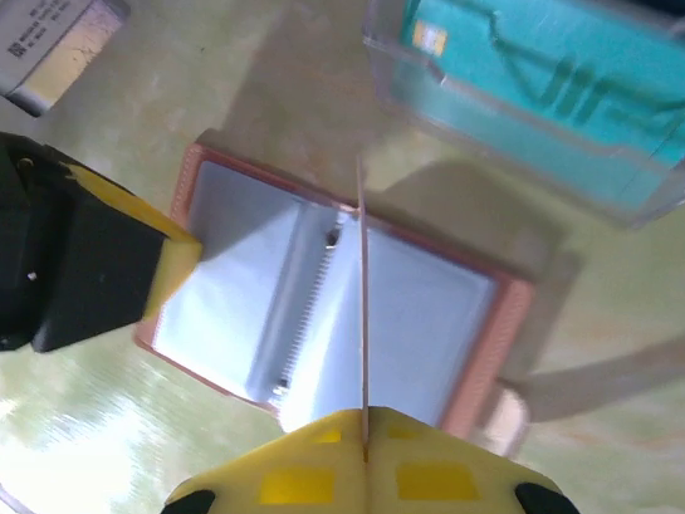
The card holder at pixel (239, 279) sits 21.1 centimetres from the camera.
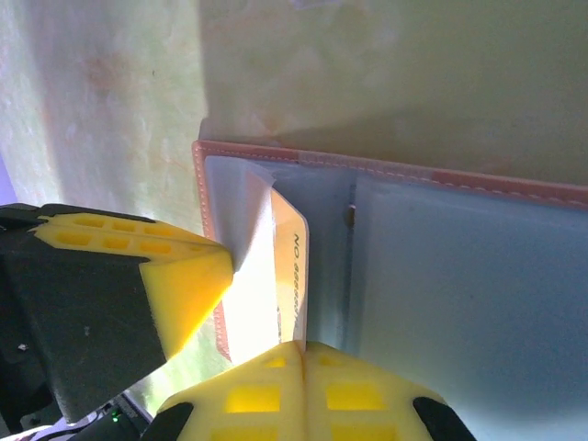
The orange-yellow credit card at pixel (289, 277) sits 10.9 centimetres from the camera.
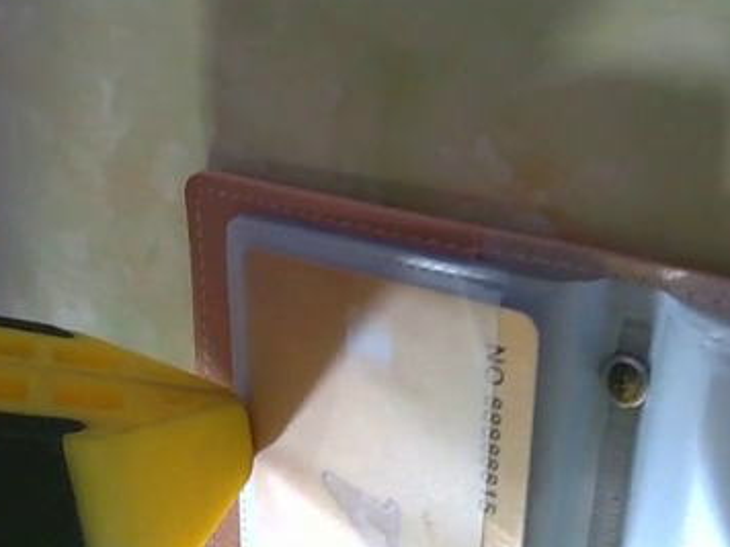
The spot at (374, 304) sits 11.4 centimetres from the camera.
